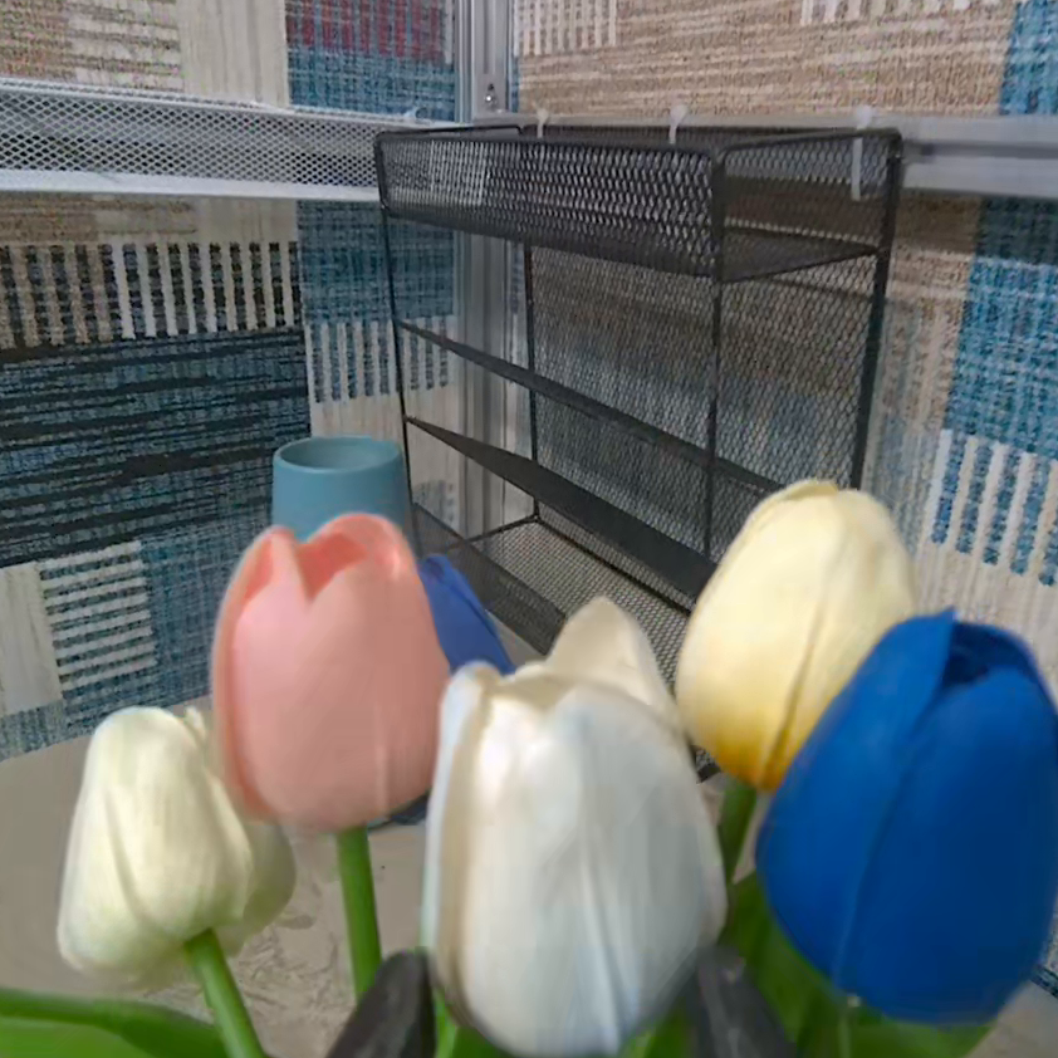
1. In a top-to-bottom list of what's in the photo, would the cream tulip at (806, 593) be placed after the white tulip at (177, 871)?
No
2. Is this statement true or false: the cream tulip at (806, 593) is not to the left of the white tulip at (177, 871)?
True
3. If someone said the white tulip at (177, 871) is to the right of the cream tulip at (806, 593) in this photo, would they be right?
No
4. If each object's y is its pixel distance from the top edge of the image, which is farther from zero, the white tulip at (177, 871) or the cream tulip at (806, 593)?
The white tulip
